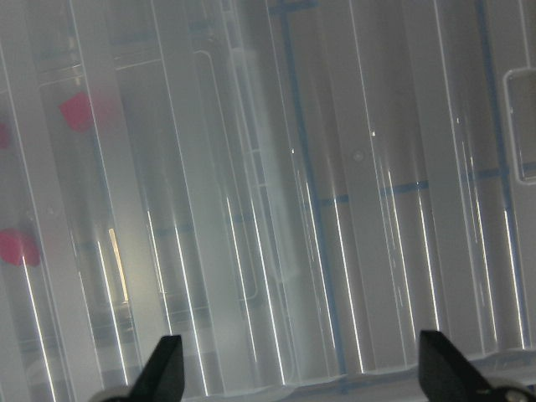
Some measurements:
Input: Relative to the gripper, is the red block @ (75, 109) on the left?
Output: yes
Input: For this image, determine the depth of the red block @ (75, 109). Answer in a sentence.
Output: It's roughly 47.0 centimeters from the lens.
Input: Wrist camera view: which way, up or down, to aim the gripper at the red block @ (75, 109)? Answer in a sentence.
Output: Nudge it up.
